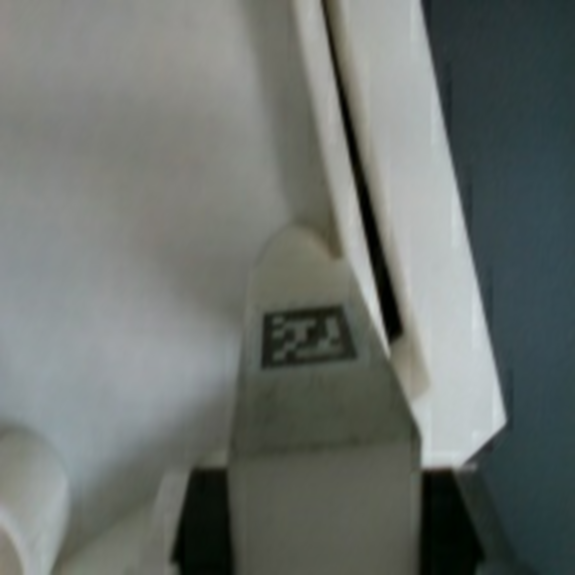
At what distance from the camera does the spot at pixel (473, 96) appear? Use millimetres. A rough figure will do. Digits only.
144

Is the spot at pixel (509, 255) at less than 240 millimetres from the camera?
yes

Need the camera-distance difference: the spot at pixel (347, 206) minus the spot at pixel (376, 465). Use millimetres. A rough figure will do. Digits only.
64

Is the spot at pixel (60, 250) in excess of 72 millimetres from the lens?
yes

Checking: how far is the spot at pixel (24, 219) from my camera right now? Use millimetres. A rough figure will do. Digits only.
142

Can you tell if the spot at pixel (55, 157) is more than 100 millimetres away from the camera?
yes

